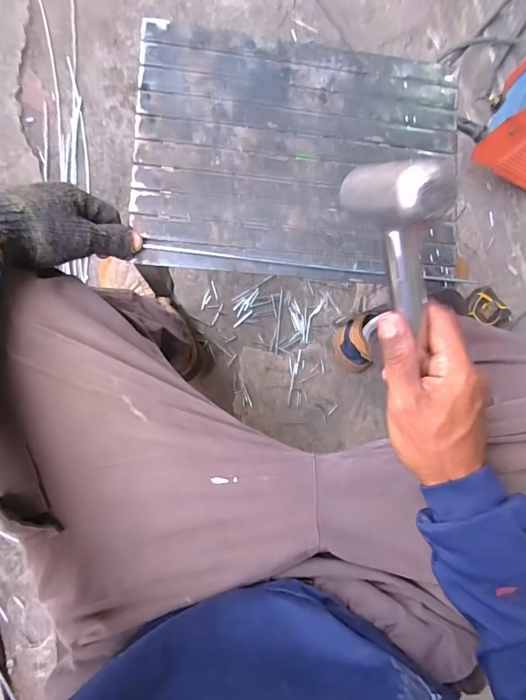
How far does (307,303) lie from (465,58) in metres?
0.58

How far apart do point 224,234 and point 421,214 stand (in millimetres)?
239

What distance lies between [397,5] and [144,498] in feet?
3.55

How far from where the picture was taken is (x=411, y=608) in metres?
0.37

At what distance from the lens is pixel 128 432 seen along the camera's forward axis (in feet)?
1.11

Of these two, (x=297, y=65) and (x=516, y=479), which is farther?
(x=297, y=65)

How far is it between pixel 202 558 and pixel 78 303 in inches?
9.19

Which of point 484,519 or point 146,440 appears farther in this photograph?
point 146,440

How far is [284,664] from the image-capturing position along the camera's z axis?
0.937ft

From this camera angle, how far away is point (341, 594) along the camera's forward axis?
0.38m

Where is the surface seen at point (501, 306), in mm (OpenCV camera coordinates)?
(478, -86, 846)

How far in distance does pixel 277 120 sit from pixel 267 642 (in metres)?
0.47

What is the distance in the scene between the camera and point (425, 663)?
361 mm

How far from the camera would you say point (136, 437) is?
1.122ft

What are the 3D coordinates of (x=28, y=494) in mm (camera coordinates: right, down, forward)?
(-177, 109, 320)

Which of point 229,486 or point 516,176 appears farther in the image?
point 516,176

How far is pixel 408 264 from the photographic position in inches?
11.36

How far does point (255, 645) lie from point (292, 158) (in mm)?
433

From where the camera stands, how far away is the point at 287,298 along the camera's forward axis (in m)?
0.83

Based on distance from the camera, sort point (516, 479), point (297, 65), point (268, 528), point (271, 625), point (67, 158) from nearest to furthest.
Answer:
point (271, 625) < point (268, 528) < point (516, 479) < point (297, 65) < point (67, 158)

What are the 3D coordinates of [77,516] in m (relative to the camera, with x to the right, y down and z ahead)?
(-0.146, 0.131, 0.332)

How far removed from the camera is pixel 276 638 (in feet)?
0.99

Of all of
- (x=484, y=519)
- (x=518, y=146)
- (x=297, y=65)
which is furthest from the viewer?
(x=518, y=146)
